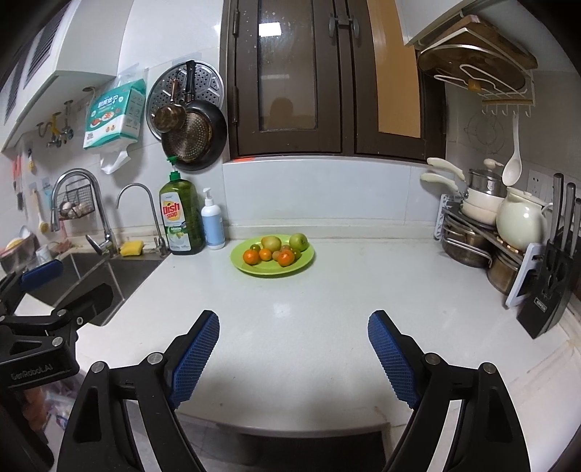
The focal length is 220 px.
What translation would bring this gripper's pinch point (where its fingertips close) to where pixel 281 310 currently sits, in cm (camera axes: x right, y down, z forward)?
(-2.4, 7.9, 28.5)

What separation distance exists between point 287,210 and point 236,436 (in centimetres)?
60.5

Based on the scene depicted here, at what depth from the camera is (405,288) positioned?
0.455 meters

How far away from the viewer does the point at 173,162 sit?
538mm

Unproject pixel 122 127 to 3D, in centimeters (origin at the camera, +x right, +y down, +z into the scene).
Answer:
(-51.8, -36.9, 45.0)

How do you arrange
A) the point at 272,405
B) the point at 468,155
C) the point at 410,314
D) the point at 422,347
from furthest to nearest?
the point at 468,155 → the point at 410,314 → the point at 422,347 → the point at 272,405

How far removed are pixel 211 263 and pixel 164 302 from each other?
188 mm

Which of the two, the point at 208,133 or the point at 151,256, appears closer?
the point at 208,133

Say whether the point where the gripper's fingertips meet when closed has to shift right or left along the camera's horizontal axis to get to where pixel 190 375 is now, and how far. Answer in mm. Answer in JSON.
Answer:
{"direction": "left", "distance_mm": 44}

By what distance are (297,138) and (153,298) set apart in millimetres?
610

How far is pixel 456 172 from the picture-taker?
498mm

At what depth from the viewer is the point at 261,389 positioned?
263 millimetres

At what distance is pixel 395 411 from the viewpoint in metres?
0.214

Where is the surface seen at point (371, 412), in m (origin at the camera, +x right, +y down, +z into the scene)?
(0.100, 0.210, 0.219)

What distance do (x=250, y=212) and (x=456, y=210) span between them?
66.8cm

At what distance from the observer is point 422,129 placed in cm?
60.5

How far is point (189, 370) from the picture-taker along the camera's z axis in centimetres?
7.6

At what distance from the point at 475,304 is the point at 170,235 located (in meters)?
0.825

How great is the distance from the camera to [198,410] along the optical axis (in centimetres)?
22.1

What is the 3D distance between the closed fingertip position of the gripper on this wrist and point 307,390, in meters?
0.204

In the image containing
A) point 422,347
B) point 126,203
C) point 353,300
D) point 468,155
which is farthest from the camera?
point 126,203

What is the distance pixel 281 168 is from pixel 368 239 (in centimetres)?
35.0

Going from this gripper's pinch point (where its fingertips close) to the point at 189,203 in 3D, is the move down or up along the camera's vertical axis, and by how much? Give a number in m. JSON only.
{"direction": "up", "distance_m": 0.166}

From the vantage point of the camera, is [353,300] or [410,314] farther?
[353,300]

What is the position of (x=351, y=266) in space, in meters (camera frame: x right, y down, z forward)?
(0.147, 0.042, 0.554)

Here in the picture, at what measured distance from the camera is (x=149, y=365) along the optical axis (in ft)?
0.218

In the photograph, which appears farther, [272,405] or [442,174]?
[442,174]
